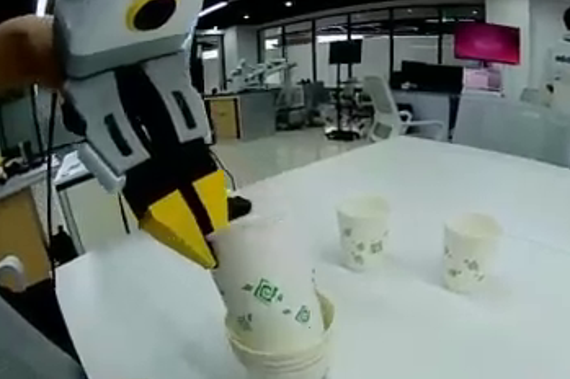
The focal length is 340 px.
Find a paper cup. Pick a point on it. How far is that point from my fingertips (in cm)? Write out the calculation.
Where the fingertips would meet: pixel (365, 362), depth ≈ 12.8 cm
Paper cup: pixel (365, 213), depth ≈ 44.0 cm
Forward = object depth - fingertip depth = 44.0 - 12.8 = 31.2 cm
Right of the fingertips ≈ 2.5 cm
Down from the fingertips ≈ -6.7 cm
Distance = √(forward² + right² + down²) = √(31.2² + 2.5² + (-6.7)²) = 32.0 cm
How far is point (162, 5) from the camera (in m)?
0.122
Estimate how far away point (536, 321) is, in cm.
33.7
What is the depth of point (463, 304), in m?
0.377
